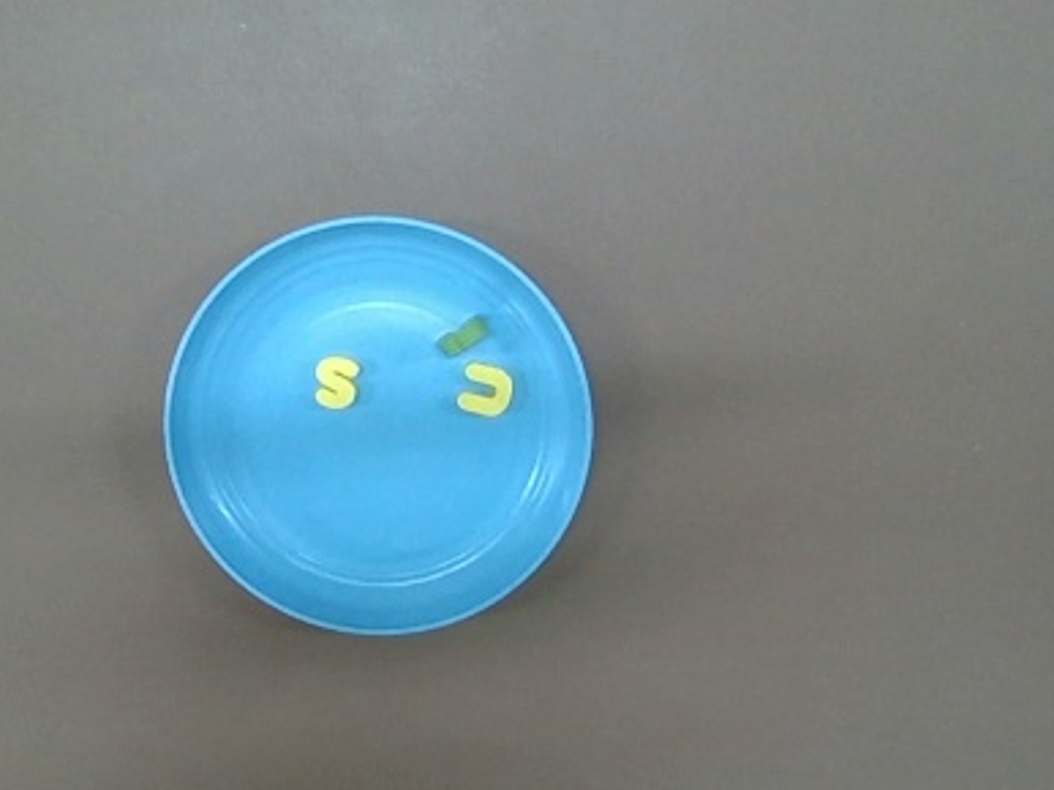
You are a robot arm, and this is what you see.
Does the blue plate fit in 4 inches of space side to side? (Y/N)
N
